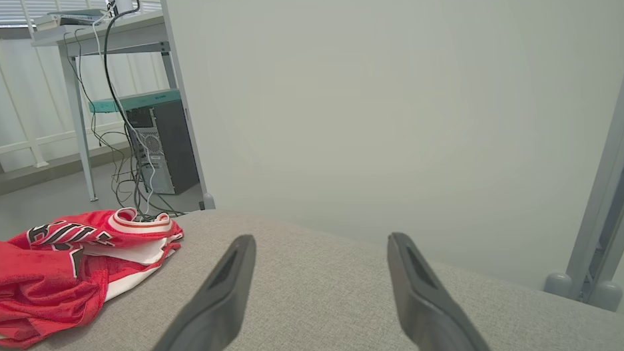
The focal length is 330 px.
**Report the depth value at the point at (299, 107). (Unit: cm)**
78.0 cm

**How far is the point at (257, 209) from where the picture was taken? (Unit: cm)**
96.7 cm

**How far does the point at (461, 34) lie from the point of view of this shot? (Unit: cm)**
56.0 cm

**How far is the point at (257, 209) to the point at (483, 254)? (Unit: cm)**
60.6 cm

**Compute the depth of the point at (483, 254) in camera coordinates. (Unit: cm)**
63.5 cm

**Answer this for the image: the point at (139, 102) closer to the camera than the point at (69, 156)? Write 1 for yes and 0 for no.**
1

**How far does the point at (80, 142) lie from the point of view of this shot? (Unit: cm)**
169.1 cm

